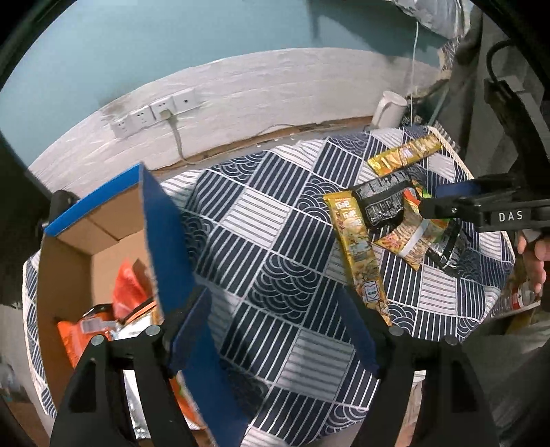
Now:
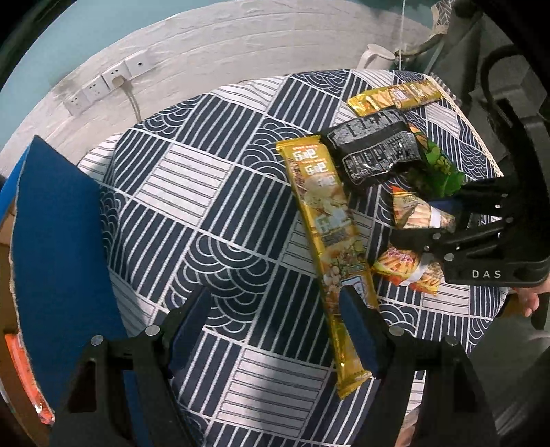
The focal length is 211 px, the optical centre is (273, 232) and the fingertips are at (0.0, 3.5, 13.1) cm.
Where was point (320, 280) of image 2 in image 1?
[350, 283]
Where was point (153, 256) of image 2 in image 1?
[239, 266]
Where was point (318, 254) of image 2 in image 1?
[350, 266]
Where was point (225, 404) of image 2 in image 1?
[284, 372]
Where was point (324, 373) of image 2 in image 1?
[352, 349]
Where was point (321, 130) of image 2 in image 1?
[350, 186]
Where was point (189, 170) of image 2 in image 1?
[261, 209]
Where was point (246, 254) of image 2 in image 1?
[303, 268]
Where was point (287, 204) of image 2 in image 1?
[328, 237]
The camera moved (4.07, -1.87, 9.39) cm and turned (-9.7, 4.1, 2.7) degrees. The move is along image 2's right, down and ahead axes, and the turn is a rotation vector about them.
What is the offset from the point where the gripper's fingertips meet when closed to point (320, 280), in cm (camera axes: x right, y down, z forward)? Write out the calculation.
In image 1: (350, 283)
Lens distortion: too large to triangulate
Depth ≈ 14.4 cm
Right of the camera ≈ 3.3 cm
Down from the camera ≈ 3.4 cm
From the fingertips = (right, down, depth) − fingertips = (3.3, 3.4, 14.4) − (0.0, 3.5, 13.1) = (3.3, -0.1, 1.3) cm
Between the fingers? maybe
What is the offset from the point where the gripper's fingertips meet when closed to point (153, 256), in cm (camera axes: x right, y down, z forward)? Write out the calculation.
In image 1: (239, 266)
Lens distortion: too large to triangulate
Depth ≈ 15.4 cm
Right of the camera ≈ -10.0 cm
Down from the camera ≈ 2.0 cm
From the fingertips = (right, down, depth) − fingertips = (-10.0, 2.0, 15.4) − (0.0, 3.5, 13.1) = (-10.0, -1.5, 2.3) cm
Between the fingers? no
